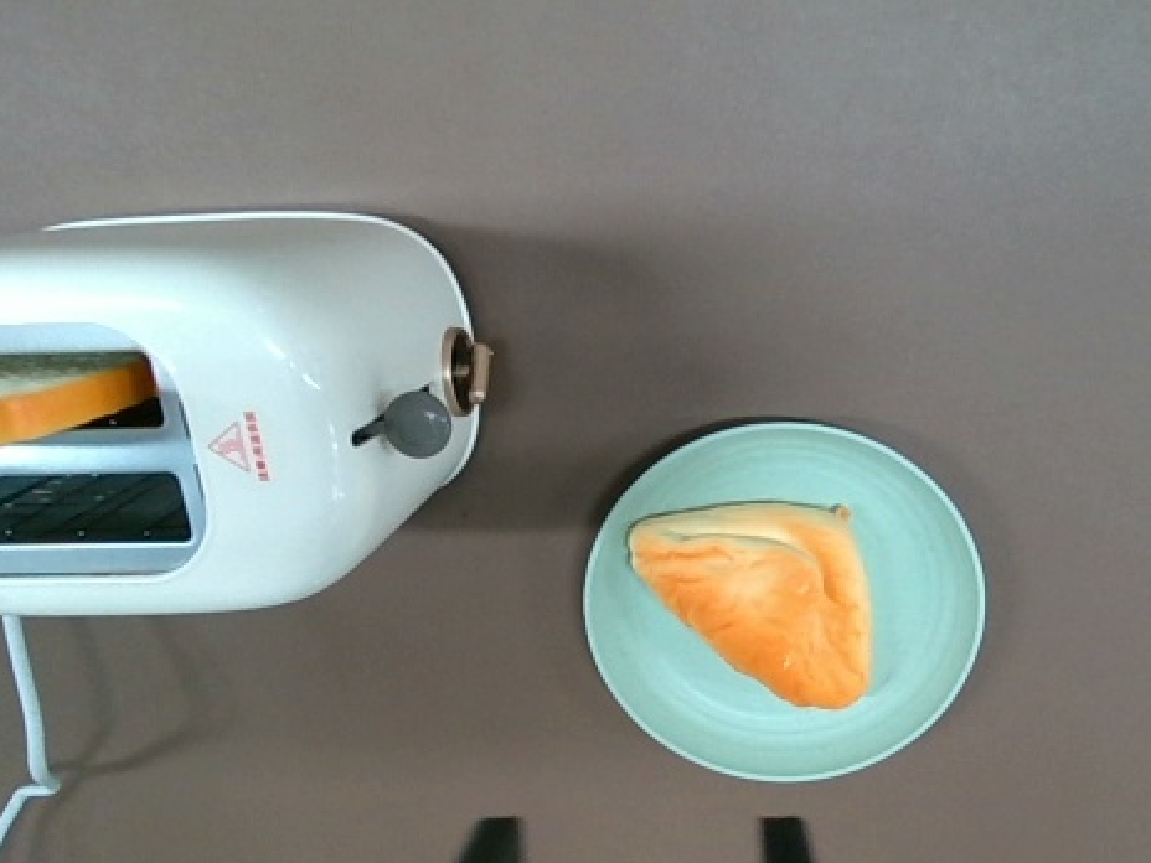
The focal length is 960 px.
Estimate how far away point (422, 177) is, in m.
0.43
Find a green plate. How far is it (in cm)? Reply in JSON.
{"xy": [710, 712], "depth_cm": 51.6}
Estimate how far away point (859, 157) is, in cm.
42.3
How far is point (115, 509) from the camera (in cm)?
35.1
